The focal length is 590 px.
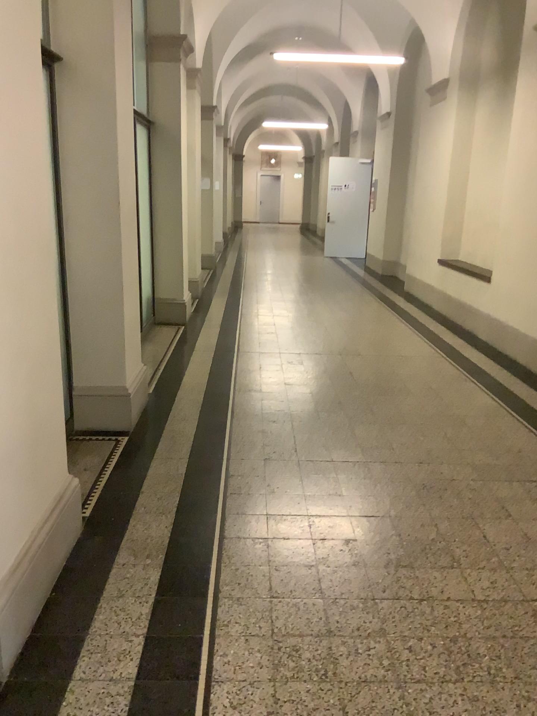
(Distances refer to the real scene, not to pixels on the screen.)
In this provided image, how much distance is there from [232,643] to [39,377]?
1.16m

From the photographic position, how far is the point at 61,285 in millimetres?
3607

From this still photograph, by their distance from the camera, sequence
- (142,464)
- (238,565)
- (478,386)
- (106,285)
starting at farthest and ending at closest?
(478,386), (106,285), (142,464), (238,565)

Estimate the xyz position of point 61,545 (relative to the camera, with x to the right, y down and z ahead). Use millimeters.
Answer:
(-824, 782, 2373)

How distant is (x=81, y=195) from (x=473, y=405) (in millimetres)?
3043

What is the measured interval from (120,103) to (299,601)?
2.76m

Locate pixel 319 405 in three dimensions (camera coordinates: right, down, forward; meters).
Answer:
(0.37, 0.40, 4.27)

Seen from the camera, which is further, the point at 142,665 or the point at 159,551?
the point at 159,551

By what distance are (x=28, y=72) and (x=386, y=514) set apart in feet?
7.82

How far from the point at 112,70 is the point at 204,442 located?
220 centimetres

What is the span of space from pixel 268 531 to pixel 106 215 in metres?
2.05

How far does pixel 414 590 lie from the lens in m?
2.35

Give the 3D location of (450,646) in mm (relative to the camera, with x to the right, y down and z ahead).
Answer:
(635, 1027, 2057)

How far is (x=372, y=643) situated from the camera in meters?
2.05

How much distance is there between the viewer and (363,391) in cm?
456

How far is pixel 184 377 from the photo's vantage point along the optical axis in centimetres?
472

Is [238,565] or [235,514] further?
[235,514]

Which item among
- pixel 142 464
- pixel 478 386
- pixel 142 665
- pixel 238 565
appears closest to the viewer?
pixel 142 665

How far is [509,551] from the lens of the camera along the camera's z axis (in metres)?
2.63

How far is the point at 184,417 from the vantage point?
13.1 feet

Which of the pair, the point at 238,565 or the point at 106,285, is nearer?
the point at 238,565

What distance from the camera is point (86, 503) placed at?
2857 mm

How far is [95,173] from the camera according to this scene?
11.3ft
